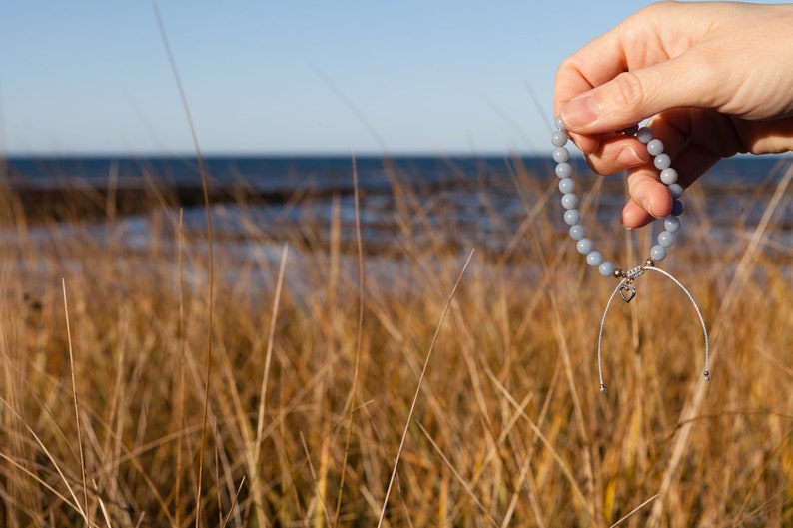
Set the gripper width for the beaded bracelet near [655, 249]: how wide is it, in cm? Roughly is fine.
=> 5
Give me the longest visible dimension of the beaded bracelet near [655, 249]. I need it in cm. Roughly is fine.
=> 14
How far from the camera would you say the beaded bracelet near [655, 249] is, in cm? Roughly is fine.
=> 50
